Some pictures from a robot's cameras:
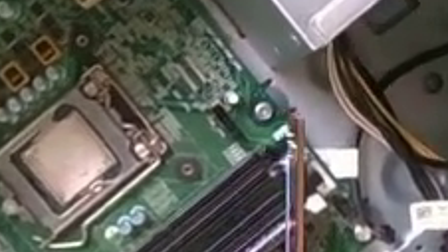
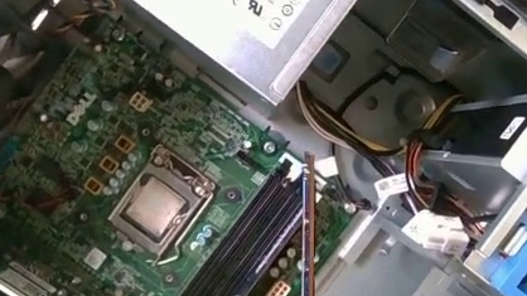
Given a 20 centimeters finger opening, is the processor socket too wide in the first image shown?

no

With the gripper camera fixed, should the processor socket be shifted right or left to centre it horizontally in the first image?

right

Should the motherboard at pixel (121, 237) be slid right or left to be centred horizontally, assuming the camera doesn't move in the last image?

right

